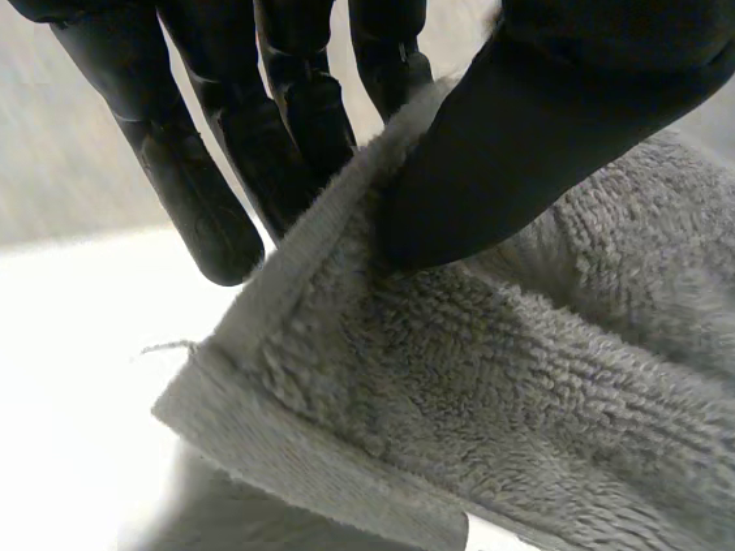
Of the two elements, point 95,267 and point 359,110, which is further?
point 359,110

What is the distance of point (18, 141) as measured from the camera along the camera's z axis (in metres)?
0.603

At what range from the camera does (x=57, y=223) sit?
64.3 centimetres

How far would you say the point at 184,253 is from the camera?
605 millimetres

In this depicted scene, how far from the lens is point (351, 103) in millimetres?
728

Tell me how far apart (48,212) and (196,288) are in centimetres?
28.5

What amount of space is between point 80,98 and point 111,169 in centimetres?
8.9

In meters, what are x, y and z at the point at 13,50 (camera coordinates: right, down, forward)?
(-0.400, -0.255, 0.574)

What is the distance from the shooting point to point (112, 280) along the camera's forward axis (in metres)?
0.533

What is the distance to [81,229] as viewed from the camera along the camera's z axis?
2.146 ft

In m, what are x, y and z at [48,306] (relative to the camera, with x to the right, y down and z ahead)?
(-0.297, 0.029, 0.475)

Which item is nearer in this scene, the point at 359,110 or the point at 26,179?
the point at 26,179

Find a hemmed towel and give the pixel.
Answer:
[537, 390]

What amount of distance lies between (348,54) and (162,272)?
1.296 feet

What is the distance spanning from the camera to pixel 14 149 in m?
0.603

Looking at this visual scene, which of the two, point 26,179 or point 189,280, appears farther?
point 26,179

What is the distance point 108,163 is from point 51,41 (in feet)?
0.480

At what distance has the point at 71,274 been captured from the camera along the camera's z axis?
56.2 centimetres
